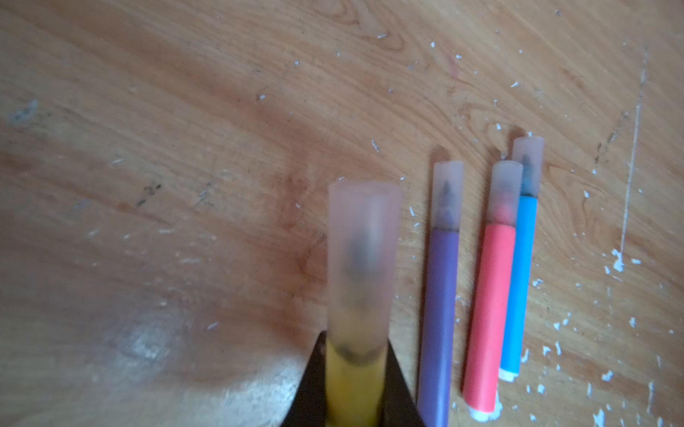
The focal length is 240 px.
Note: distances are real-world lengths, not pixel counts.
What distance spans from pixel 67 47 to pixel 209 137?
0.060m

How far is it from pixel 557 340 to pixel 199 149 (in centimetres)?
24.1

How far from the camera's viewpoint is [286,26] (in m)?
0.120

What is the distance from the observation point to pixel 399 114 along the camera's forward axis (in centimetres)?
13.6

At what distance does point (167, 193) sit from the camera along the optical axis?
10.7 centimetres

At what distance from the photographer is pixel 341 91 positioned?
0.128m

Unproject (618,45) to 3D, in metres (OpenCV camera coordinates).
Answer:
(0.224, -0.127, 0.188)

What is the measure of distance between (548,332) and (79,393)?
24.7cm

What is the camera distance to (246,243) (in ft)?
0.379

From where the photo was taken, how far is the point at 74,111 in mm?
99

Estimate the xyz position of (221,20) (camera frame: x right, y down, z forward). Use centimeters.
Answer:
(-5.6, -8.4, 11.3)

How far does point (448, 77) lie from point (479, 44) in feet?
0.111

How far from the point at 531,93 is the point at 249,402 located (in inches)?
9.34

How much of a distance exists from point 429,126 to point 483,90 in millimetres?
48

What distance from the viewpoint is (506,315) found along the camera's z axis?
0.455 feet

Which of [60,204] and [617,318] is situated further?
[617,318]

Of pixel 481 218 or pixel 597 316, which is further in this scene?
pixel 597 316

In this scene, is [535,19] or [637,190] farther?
[637,190]

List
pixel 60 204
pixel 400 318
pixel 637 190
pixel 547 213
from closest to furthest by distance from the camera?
pixel 60 204 < pixel 400 318 < pixel 547 213 < pixel 637 190

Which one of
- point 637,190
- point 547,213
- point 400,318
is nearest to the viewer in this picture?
point 400,318

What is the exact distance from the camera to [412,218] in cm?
13.7

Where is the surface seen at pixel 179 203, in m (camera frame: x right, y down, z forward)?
(-0.071, -0.004, 0.108)

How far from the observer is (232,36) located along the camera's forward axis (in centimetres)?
11.4
